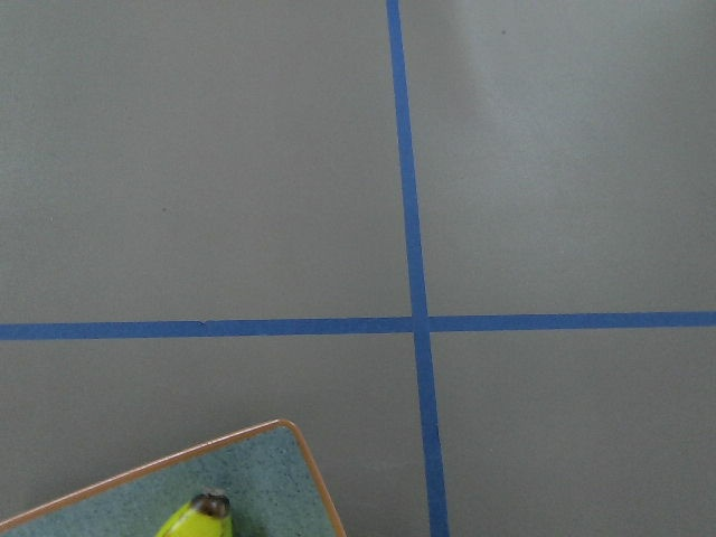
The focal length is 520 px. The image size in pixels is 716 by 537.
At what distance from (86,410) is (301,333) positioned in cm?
12.8

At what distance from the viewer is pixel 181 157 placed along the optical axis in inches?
14.24

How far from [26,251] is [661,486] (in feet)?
1.343

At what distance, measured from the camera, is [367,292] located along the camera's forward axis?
0.331m

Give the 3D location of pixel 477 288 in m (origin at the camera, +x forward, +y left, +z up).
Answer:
(0.337, -0.077, -0.011)

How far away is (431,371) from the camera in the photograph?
0.314 metres

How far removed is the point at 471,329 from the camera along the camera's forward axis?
326mm

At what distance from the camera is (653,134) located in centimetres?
39.3

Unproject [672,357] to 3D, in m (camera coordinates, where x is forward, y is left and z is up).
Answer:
(0.327, -0.199, -0.055)

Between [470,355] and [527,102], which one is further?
[527,102]

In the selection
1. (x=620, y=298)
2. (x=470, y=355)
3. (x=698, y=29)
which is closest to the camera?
(x=470, y=355)

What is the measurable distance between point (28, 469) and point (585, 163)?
404mm

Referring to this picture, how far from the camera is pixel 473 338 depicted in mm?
324

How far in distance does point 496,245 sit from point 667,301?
0.117 metres

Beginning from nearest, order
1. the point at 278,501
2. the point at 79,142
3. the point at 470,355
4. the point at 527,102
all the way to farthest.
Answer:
the point at 278,501
the point at 470,355
the point at 79,142
the point at 527,102

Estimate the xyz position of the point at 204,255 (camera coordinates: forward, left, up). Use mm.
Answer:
(334, 99, 10)

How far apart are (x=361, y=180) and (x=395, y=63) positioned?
11.1 cm

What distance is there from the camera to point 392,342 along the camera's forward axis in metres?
0.319

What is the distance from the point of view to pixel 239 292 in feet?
1.070

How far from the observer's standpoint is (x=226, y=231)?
0.342m

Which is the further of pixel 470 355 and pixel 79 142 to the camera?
pixel 79 142

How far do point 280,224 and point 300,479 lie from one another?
17.2 centimetres

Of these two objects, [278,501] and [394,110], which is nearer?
[278,501]
